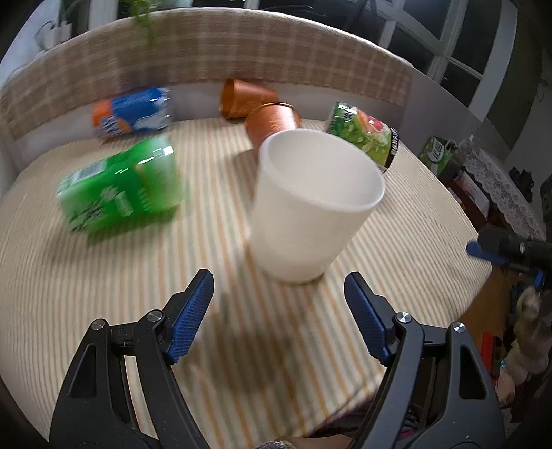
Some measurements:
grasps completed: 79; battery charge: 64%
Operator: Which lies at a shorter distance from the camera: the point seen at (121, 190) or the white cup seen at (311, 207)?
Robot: the white cup
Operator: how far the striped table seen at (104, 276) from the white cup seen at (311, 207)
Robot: Roughly 17.2 cm in a straight line.
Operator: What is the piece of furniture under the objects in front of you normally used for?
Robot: It is a table, normally used for putting things on.
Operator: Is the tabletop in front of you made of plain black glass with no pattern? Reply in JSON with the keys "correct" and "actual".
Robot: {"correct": false, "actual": "the tabletop is light and striped, with a wood look"}
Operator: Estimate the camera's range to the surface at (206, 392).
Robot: Approximately 10.0 cm.
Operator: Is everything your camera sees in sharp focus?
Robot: No, parts of the image are blurred or smeared, such as the green object on the left.
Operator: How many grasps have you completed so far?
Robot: I have completed 79 grasps so far.
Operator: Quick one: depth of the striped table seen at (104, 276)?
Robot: It's roughly 13.0 cm from the lens.
